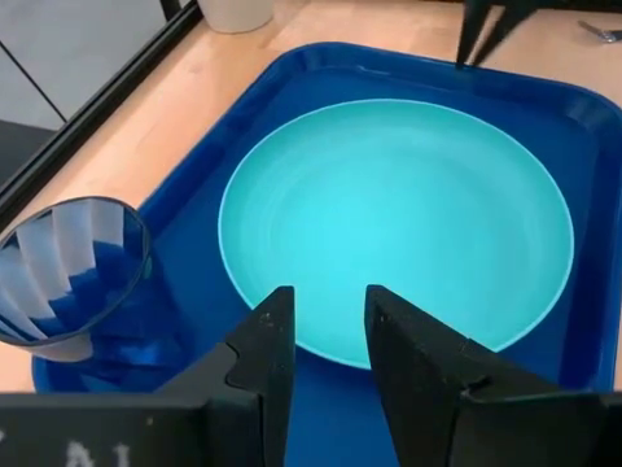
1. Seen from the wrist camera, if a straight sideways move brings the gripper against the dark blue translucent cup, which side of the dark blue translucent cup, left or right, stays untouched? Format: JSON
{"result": "left"}
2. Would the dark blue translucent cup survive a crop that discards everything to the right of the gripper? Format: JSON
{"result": "yes"}
